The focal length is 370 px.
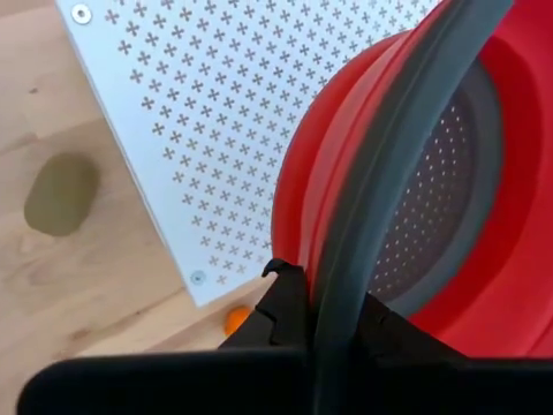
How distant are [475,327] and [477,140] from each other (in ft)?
0.296

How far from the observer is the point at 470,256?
0.626 feet

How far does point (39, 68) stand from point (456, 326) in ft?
1.164

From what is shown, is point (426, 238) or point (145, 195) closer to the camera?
point (426, 238)

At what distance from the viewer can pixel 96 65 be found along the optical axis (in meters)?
0.206

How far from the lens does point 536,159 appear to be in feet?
0.577

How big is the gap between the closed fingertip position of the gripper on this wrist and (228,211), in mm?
156

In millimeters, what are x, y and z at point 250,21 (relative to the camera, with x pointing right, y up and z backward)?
(-17, 119, -238)

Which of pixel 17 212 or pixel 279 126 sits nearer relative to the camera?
pixel 279 126

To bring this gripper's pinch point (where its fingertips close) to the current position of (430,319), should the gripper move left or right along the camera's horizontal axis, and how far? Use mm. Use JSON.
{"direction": "right", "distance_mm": 65}

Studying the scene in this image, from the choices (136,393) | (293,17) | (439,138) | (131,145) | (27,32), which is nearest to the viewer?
(136,393)

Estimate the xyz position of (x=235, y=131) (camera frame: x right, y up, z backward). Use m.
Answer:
(-0.027, 0.050, -0.249)

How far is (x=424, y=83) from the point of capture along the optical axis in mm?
74

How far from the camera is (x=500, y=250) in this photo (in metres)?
0.186

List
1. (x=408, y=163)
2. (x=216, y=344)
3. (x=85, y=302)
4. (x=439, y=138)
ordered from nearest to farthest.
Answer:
(x=408, y=163) → (x=439, y=138) → (x=85, y=302) → (x=216, y=344)

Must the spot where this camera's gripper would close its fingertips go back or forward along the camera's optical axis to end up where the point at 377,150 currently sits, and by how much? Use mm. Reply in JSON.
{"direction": "back", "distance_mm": 33}

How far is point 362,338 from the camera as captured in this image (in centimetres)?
6.5

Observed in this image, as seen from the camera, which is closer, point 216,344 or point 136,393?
point 136,393

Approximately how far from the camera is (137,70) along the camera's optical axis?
0.708ft

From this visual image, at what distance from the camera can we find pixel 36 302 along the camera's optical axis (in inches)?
13.35

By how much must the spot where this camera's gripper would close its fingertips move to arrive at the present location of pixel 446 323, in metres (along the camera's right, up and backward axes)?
(0.073, -0.036, -0.071)

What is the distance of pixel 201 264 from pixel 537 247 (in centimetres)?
19.6

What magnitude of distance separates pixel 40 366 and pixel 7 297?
76 millimetres

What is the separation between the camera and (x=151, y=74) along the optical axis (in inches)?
8.63

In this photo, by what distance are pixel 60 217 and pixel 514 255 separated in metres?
0.318

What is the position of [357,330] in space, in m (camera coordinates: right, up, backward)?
(0.015, -0.023, -0.068)

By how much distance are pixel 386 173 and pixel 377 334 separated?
31mm
